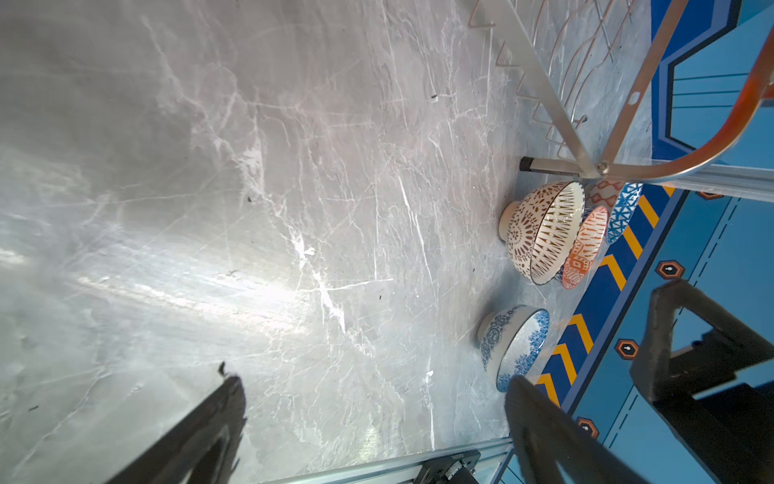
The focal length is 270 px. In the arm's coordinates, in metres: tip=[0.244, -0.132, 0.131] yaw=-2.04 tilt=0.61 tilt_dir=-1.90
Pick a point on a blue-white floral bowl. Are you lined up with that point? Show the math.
Blue-white floral bowl: at (514, 330)
Spot straight below the gripper: (272, 259)
Offset right in the image ~ 0.253 m
Offset up in the image ~ -0.139 m
Image right, in the arm's axes = (cos(yaw), sin(yaw)) = (cos(-2.04), sin(-2.04)) = (-0.452, -0.892)
Image up, in the arm's axes = (-sin(yaw), cos(yaw)) = (0.892, -0.452)
Move = offset right * image right + offset up * image up = 0.253 * (-0.452, -0.892) + (-0.139) * (0.892, -0.452) = (-0.238, -0.163) m
New position = tip + move = (0.244, -0.132) + (-0.238, -0.163) = (0.006, -0.295) m
Distance to move = sqrt((-0.238)**2 + (-0.163)**2) = 0.288 m
Lined up (within 0.02 m)? 0.288 >= 0.02, so no
